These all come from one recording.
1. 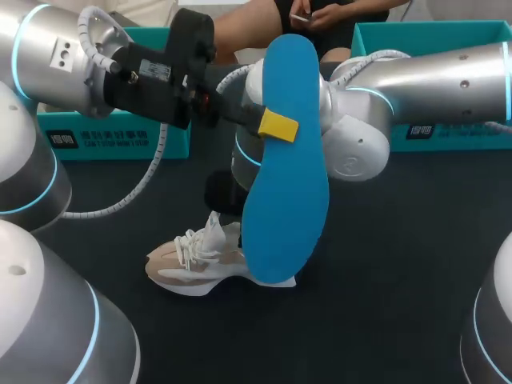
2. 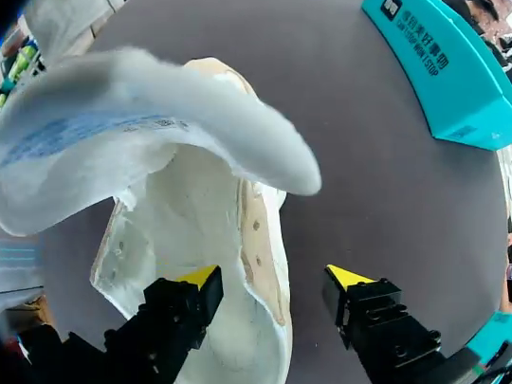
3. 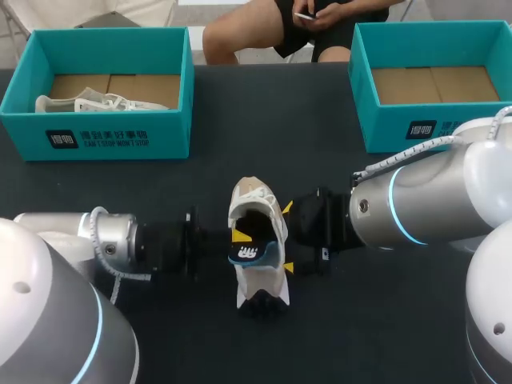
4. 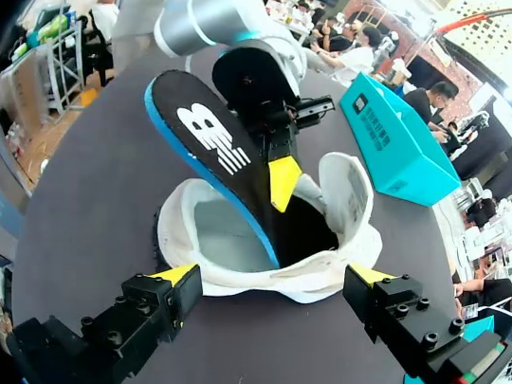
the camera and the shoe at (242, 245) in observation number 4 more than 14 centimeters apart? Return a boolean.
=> true
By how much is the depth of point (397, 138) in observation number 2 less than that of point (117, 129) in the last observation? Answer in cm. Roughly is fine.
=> 7 centimeters
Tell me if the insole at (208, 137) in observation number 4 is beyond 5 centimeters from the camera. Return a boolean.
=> true
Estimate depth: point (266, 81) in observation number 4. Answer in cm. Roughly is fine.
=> 17 centimeters
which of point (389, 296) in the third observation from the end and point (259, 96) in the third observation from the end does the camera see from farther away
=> point (259, 96) in the third observation from the end
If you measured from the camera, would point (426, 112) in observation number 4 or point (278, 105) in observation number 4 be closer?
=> point (278, 105) in observation number 4
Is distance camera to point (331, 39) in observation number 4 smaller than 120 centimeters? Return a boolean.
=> false
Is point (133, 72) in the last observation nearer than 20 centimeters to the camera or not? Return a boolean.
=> false
